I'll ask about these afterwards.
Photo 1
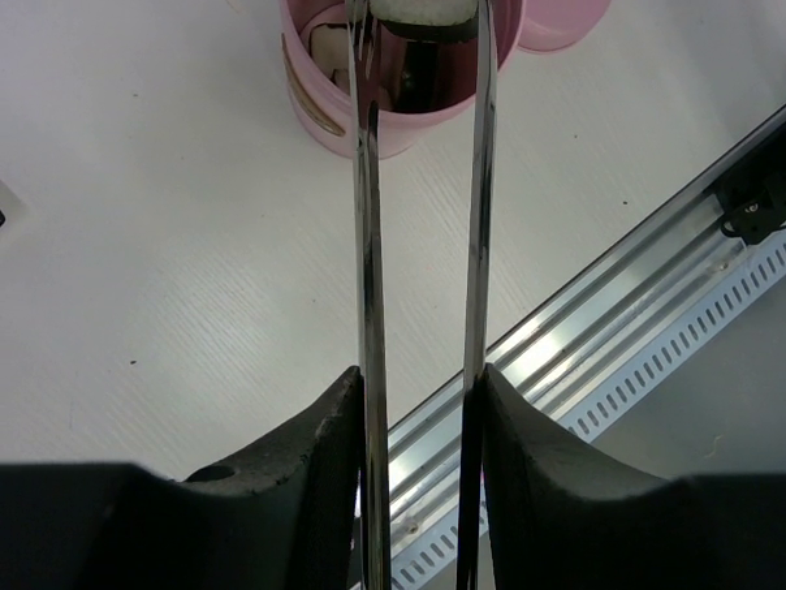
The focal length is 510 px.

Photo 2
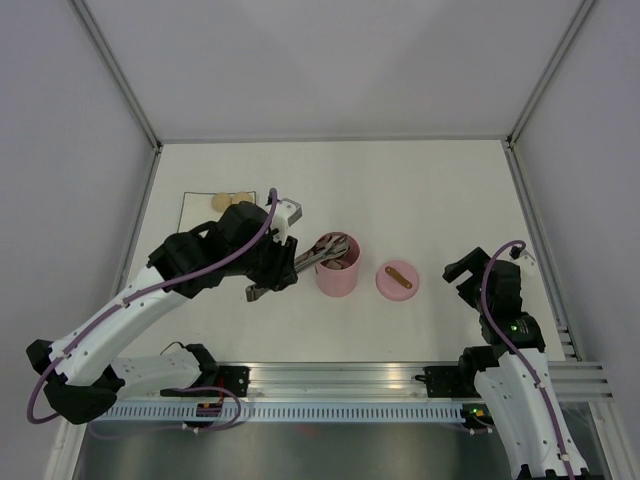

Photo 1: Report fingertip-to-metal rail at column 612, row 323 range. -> approximately 329 mm
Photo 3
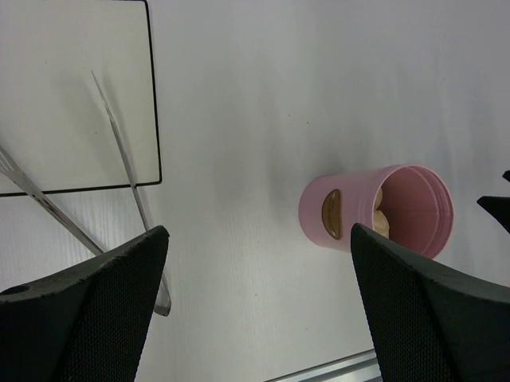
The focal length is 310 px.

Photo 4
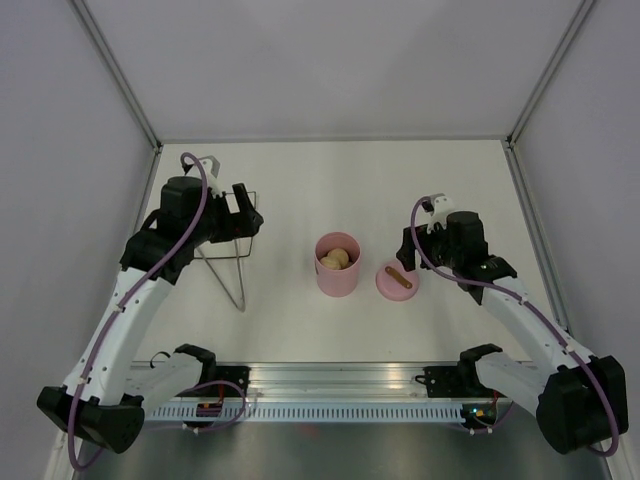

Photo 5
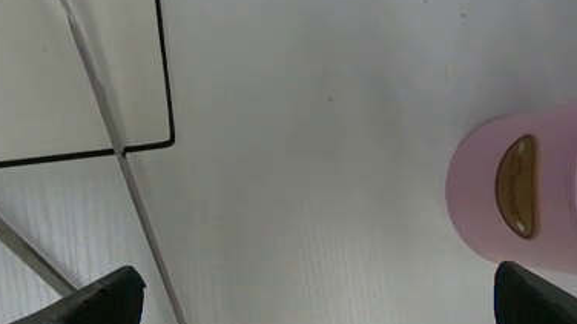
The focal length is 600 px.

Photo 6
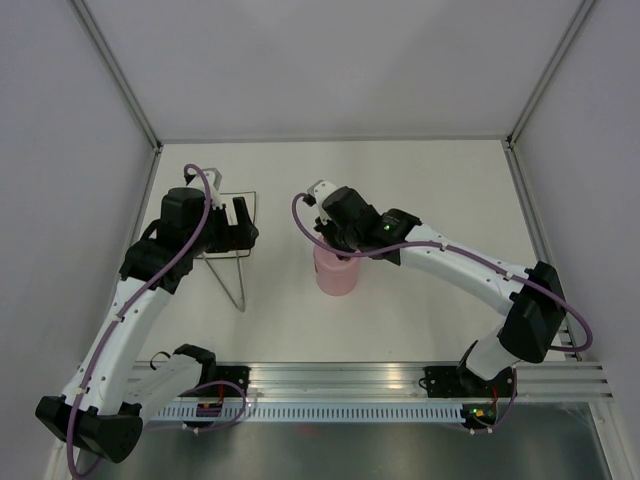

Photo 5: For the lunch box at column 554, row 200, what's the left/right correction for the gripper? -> 121 mm right
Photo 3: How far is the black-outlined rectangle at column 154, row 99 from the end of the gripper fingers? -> approximately 289 mm
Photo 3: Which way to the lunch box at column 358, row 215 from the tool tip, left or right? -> right
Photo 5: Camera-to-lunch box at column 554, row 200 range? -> approximately 302 mm
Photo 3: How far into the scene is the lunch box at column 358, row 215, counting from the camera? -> approximately 309 mm
